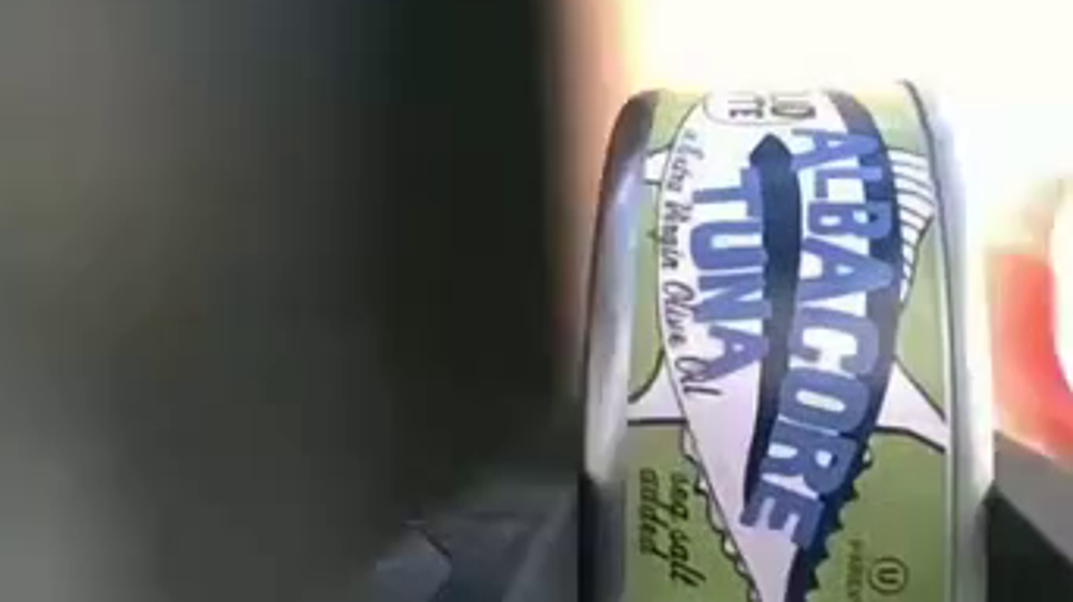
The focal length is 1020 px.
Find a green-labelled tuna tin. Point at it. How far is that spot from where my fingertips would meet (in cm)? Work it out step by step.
Where the fingertips would meet: at (770, 439), depth ≈ 10.9 cm
Green-labelled tuna tin: at (785, 575), depth ≈ 7.9 cm
Ahead = object depth − fingertip depth = 7.9 − 10.9 = -3.0 cm
Right of the fingertips ≈ -0.2 cm
Down from the fingertips ≈ 0.5 cm
Distance = √(ahead² + right² + down²) = √((-3.0)² + (-0.2)² + 0.5²) = 3.0 cm
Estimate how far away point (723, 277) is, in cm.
8.5
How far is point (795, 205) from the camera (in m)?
0.087
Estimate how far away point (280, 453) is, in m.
0.315
